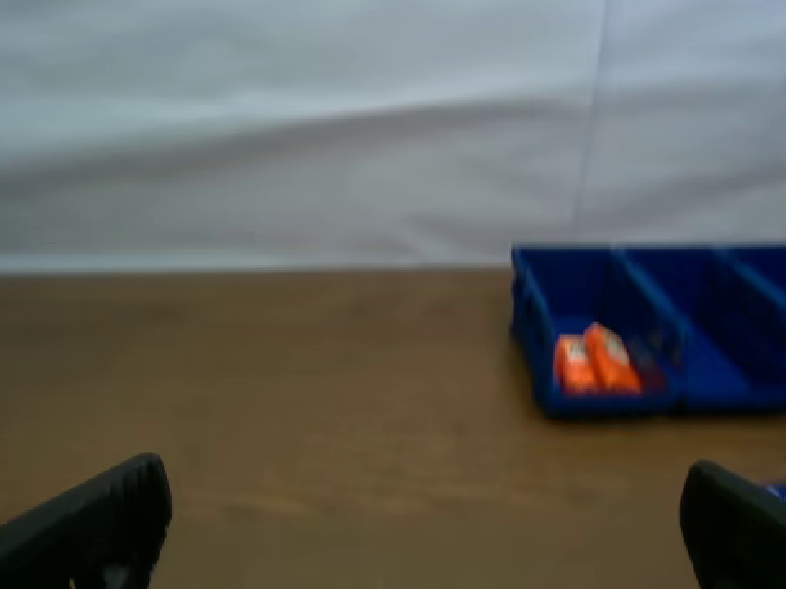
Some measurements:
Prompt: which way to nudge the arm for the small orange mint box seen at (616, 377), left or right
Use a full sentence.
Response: Compared with the jaws, the small orange mint box seen at (616, 377) is off to the right.

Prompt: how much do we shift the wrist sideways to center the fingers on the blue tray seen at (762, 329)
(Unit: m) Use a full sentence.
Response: The horizontal offset in the image from the tool tip to the blue tray seen at (762, 329) is 0.262 meters to the right.

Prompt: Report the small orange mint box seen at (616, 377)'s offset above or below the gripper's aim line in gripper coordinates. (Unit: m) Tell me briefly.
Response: Shift 0.166 meters down.

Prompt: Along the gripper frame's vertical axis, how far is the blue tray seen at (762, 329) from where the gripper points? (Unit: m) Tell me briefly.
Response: Go 0.142 meters down.

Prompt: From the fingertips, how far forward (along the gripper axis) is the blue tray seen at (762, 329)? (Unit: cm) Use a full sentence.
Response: To be level with the blue tray seen at (762, 329), the gripper must still advance 31.7 centimeters.

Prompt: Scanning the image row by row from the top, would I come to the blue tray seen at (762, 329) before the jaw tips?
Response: Yes.

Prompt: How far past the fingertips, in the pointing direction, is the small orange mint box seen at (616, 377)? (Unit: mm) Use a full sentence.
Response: The approach depth from the fingertips to the small orange mint box seen at (616, 377) is about 278 millimeters.

